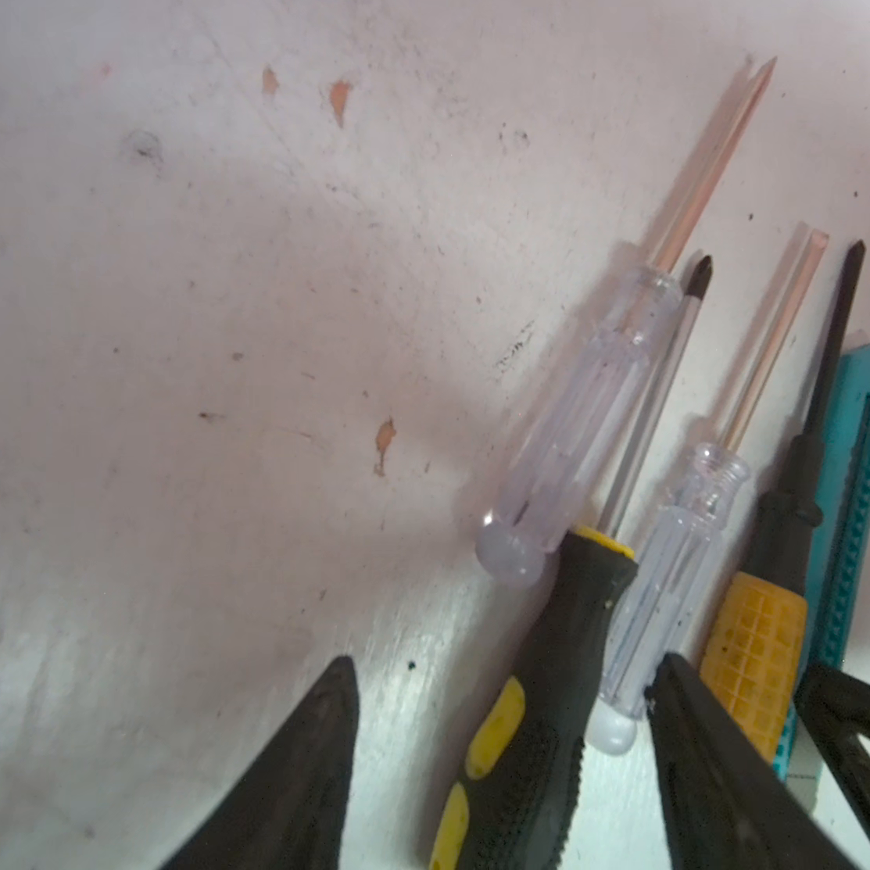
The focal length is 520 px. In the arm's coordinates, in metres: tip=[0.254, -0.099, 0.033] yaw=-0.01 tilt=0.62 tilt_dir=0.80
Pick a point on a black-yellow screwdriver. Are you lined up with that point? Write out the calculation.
Black-yellow screwdriver: at (509, 806)
Where the gripper would land, going straight down: (443, 631)
Error right in the image ≈ 0.006 m
Error up in the image ≈ -0.027 m
Image right, in the arm's axes = (cos(yaw), sin(yaw)) = (cos(-0.01), sin(-0.01)) = (1.000, -0.010)
Image up, in the arm's axes = (-sin(yaw), cos(yaw)) = (0.010, 1.000)
Move = error right × image right + error up × image up = 0.006 × (1.000, -0.010) + (-0.027) × (0.010, 1.000) = (0.006, -0.027) m
New position = tip + move = (0.254, -0.099) + (0.006, -0.027) = (0.260, -0.126) m
Distance to move = √(0.006² + (-0.027)²) = 0.028 m
Lined up (within 0.02 m)? 0.028 ≥ 0.02, so no
